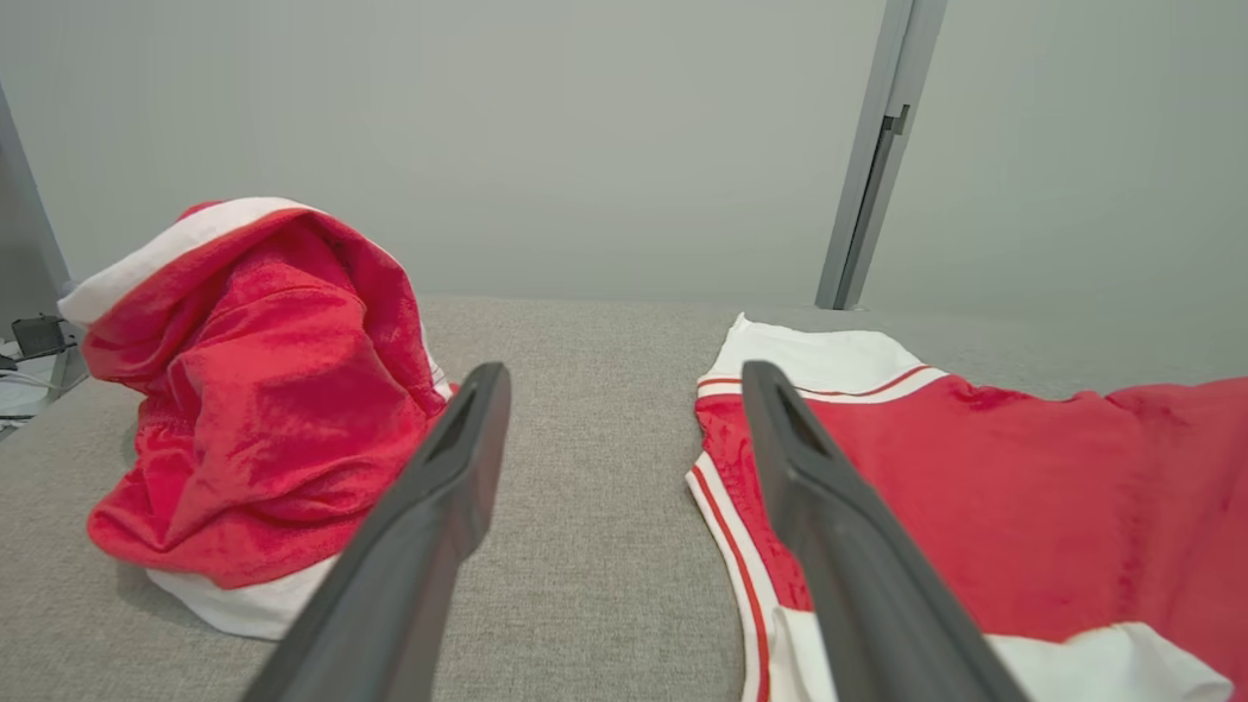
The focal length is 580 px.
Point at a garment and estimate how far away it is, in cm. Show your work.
Location: (251, 321)
Edges: (110, 553), (346, 225)
Size in the image = sqrt((346 - 110)^2 + (553 - 225)^2) = 404 px
Physical size ≈ 14.4 cm
Distance from the camera = focal length * physical size / size in the image = 580 * 14.4 / 404 = 20.7 cm
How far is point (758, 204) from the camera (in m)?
0.721
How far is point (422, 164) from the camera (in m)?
0.669
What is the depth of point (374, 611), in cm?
6.2
